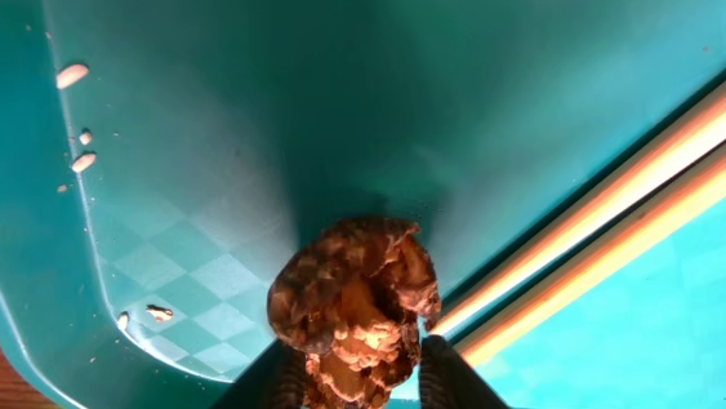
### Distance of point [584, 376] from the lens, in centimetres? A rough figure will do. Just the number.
13

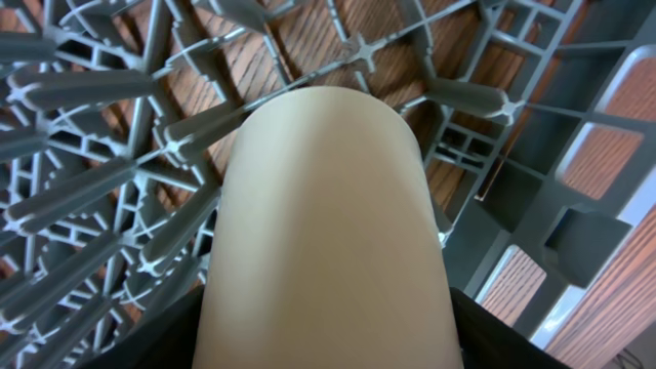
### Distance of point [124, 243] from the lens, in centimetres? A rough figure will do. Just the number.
22

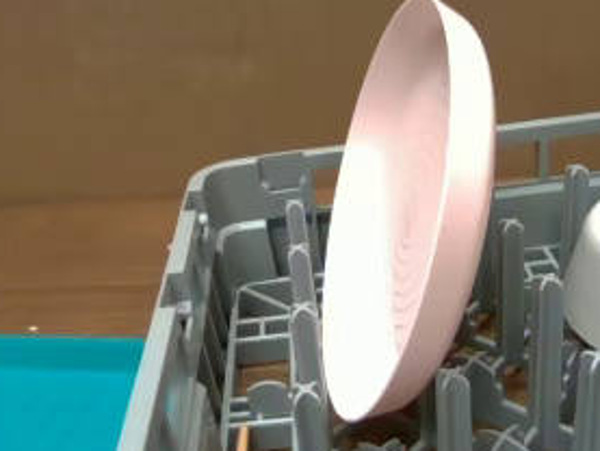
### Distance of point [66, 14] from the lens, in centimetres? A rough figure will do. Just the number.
60

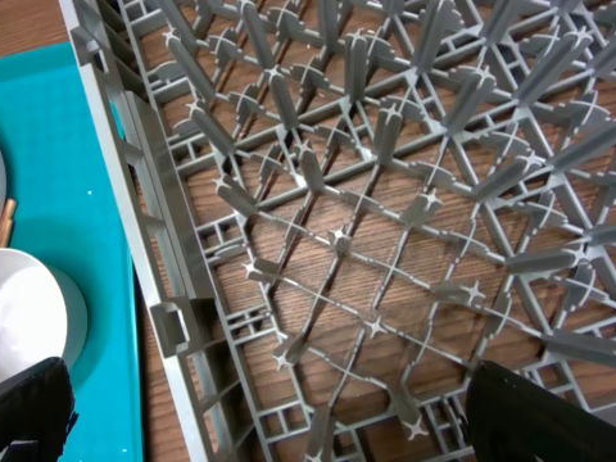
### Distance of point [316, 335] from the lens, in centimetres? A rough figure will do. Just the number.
31

